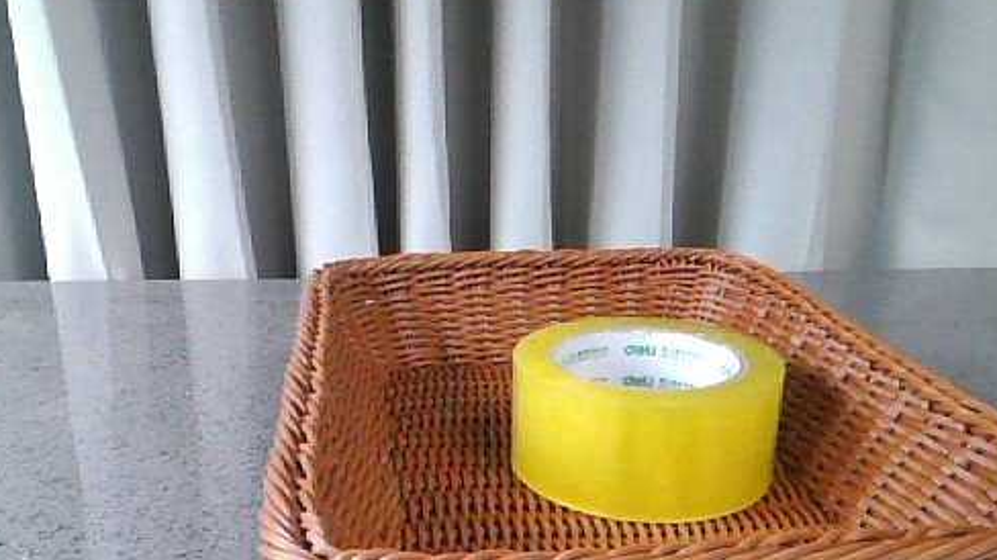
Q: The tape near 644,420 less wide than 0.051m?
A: No
